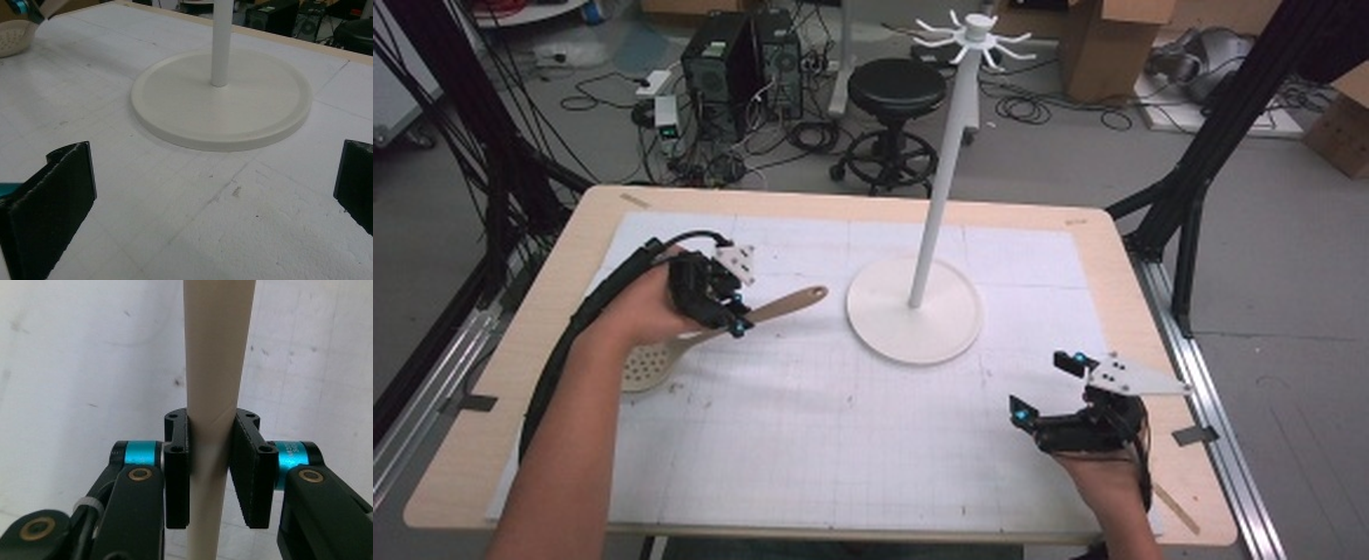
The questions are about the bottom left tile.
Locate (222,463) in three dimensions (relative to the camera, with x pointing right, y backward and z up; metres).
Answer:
(0.012, -0.092, -0.015)

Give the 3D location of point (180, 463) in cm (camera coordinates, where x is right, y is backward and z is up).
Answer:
(-0.2, -7.4, -1.2)

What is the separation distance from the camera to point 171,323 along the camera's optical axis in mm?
180

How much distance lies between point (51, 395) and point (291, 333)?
0.531 feet

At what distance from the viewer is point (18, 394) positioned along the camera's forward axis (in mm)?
180

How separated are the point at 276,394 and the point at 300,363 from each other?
0.026 meters

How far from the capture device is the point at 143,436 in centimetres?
17.3

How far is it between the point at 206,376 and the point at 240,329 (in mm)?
15

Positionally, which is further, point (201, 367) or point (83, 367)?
point (83, 367)

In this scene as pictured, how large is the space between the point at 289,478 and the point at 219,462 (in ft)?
0.084

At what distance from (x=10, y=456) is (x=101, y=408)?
67 mm

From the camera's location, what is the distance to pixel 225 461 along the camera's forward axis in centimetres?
9.3

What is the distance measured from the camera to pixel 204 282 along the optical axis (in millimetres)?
64

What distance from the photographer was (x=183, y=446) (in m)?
0.076

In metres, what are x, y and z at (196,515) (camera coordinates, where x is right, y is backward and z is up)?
(0.004, -0.097, -0.034)

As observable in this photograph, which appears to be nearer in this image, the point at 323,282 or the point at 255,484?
the point at 255,484

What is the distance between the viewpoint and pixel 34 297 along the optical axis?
0.187m

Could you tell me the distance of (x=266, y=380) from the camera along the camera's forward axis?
0.173 m

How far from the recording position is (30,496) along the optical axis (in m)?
0.172

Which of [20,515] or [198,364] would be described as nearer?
[198,364]

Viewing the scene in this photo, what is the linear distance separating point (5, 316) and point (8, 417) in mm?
71
